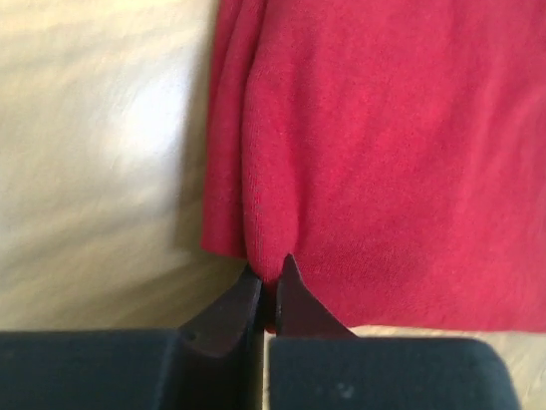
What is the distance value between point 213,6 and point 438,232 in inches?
5.44

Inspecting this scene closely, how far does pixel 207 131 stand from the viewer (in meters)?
0.135

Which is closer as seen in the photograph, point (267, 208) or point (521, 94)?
point (267, 208)

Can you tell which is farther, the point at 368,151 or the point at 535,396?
the point at 535,396

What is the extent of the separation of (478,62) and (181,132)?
15.9cm

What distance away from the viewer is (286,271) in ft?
0.396

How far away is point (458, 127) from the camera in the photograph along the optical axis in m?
0.189

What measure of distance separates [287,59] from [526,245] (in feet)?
0.647

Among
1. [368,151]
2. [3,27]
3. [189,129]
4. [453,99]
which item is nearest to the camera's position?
[3,27]

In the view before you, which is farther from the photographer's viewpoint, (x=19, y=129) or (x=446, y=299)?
(x=446, y=299)

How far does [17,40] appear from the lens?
0.107 m

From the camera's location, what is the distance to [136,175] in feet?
0.413

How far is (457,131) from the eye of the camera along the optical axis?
0.619ft

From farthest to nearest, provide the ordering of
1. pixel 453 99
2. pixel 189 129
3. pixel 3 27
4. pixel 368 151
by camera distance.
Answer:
pixel 453 99, pixel 368 151, pixel 189 129, pixel 3 27

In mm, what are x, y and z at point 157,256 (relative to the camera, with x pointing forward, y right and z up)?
(132, -39, -17)

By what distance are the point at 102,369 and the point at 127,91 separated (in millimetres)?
106

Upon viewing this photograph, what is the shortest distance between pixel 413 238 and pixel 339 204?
0.047 metres

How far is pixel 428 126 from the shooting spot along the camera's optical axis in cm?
18.0

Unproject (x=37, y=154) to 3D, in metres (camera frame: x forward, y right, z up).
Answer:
(0.112, -0.066, 0.014)

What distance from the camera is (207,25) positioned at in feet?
0.434

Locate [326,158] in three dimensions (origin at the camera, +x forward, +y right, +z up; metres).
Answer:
(0.147, 0.020, 0.018)

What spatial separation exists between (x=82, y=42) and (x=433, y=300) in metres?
0.178

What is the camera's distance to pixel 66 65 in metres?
0.113
